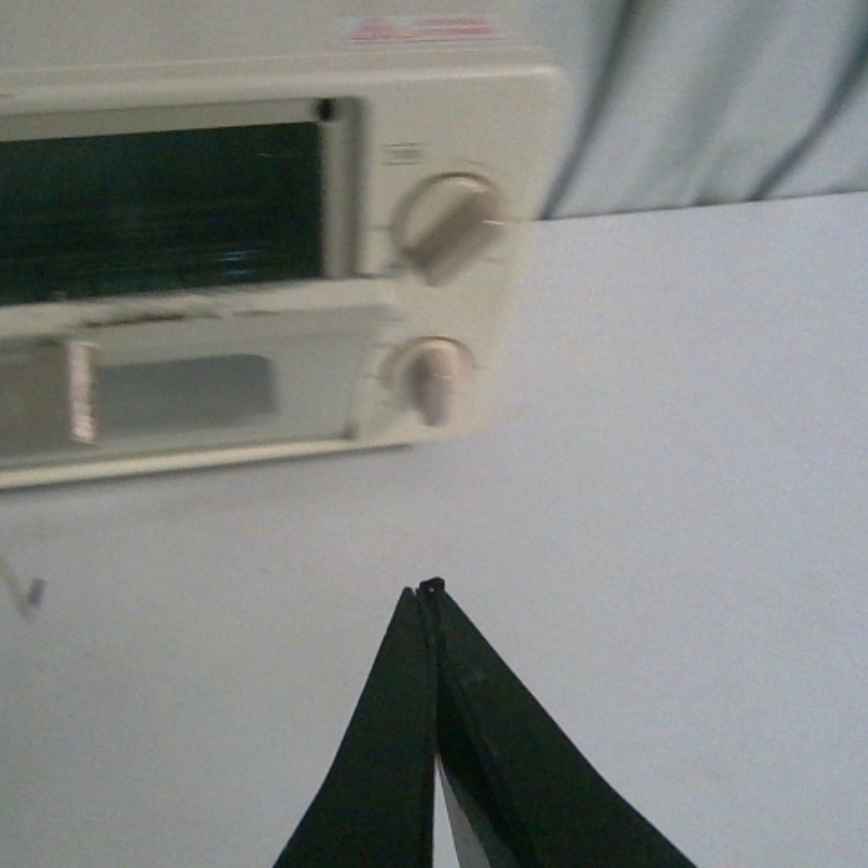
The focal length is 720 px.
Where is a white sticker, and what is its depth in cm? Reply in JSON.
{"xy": [366, 31], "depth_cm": 22.5}
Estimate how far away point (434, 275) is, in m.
0.242
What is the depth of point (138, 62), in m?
0.209
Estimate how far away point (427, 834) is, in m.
0.061
